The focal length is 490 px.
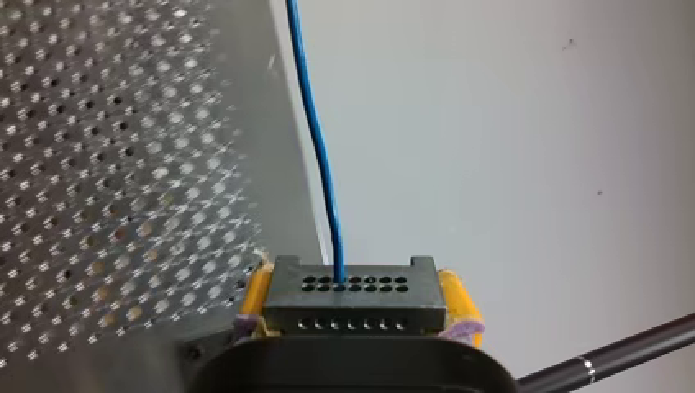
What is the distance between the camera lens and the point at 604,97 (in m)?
1.197

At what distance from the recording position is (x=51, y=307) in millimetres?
364

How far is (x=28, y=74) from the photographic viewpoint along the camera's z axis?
0.363 meters

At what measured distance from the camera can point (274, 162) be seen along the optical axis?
0.411 metres

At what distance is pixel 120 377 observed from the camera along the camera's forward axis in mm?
375

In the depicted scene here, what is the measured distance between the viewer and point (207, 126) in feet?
1.301

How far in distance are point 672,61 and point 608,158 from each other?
0.353m

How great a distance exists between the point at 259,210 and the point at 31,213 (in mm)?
165

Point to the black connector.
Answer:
[356,295]

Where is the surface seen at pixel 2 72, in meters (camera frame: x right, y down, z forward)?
(-0.252, -0.100, 0.358)

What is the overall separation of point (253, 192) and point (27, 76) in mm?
183

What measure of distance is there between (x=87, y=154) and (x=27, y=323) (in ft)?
0.428

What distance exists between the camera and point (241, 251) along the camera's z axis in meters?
0.402

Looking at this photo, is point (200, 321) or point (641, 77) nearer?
point (200, 321)

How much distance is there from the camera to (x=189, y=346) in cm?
39.0

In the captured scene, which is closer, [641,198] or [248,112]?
[248,112]

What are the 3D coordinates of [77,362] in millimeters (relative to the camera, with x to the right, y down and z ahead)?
(-202, 113, 368)
